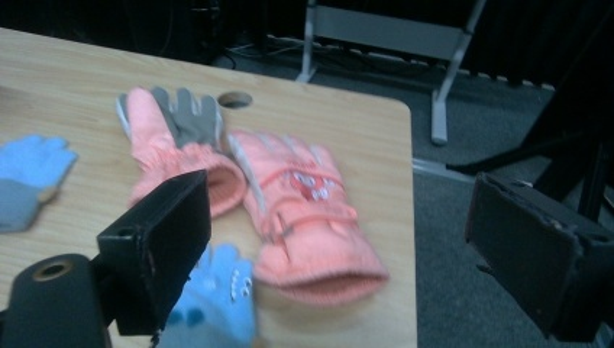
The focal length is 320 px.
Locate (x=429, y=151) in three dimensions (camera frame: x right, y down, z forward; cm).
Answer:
(54.0, -9.7, 138.1)

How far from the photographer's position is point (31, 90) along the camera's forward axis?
42.6 cm

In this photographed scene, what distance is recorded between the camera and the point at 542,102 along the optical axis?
6.005ft

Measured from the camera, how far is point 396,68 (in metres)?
1.971

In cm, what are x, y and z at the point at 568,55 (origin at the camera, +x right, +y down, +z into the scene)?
(150.1, -67.5, 179.2)

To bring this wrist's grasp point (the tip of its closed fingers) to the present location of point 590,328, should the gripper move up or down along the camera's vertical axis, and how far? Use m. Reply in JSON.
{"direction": "down", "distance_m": 0.024}

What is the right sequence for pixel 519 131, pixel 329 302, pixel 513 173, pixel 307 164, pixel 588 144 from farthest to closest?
pixel 519 131, pixel 513 173, pixel 588 144, pixel 307 164, pixel 329 302

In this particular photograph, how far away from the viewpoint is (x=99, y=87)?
0.446 meters

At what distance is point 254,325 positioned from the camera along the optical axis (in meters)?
0.222

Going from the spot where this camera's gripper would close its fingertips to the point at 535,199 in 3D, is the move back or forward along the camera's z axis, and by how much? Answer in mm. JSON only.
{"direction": "back", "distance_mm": 38}

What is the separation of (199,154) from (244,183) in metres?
0.052

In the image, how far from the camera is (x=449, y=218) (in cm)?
112.5

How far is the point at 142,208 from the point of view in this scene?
0.070m

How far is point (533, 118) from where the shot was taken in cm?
168.0

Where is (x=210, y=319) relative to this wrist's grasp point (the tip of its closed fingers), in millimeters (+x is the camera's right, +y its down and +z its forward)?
(-73, 92, 99)

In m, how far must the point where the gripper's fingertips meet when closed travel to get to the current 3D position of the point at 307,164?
0.193

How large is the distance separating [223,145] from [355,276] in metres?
0.220

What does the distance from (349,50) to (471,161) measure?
1.159 metres

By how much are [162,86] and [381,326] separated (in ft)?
1.406

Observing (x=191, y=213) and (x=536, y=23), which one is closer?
(x=191, y=213)

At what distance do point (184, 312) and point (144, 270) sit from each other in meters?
0.184

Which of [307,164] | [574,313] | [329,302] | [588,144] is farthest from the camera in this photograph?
[588,144]

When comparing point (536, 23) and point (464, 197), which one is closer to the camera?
point (464, 197)

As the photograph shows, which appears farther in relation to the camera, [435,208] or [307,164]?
[435,208]

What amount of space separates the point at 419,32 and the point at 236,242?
4.997 ft

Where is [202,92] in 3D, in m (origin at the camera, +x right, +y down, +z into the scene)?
(-0.153, -0.119, 0.461)

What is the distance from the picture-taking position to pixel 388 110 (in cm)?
46.3
